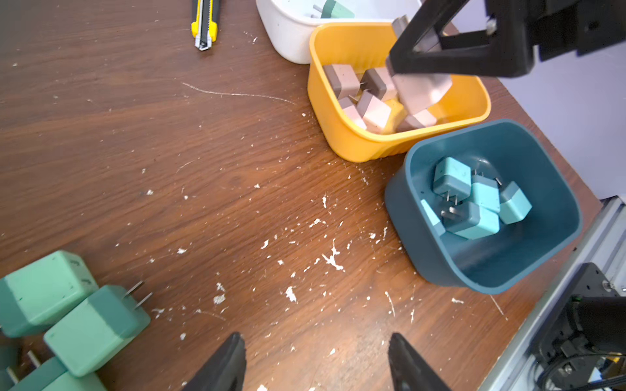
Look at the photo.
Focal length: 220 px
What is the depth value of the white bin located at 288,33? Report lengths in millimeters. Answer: 280
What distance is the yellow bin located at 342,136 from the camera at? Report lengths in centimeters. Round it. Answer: 25
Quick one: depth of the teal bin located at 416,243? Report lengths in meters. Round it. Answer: 0.24
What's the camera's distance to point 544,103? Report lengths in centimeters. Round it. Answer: 45
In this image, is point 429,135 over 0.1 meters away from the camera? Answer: yes
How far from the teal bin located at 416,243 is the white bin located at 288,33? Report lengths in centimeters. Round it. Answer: 29
